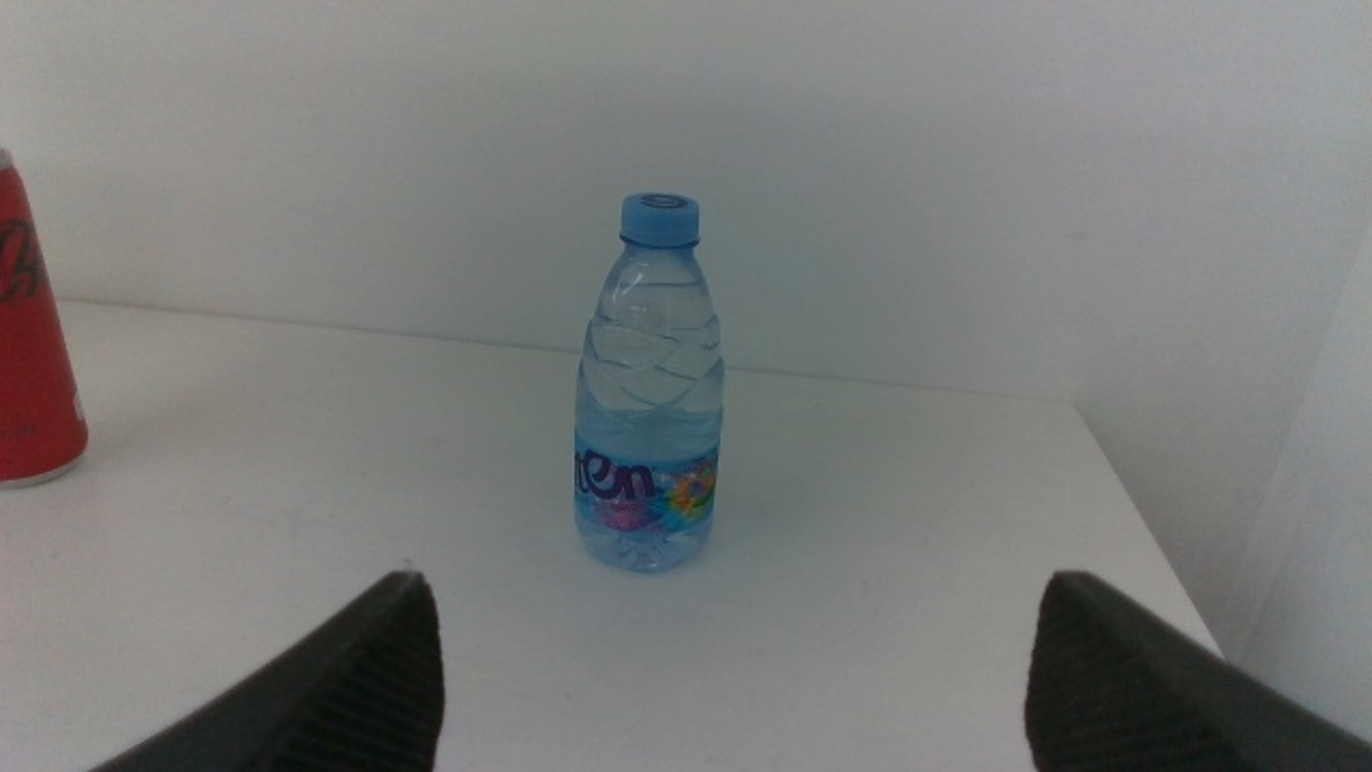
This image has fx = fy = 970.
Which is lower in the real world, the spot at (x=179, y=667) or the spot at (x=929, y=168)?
spot at (x=179, y=667)

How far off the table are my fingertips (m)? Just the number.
0.191

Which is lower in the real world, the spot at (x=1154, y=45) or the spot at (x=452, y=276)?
spot at (x=452, y=276)

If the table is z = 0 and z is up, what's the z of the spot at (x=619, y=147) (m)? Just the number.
0.141

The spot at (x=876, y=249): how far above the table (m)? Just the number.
0.096

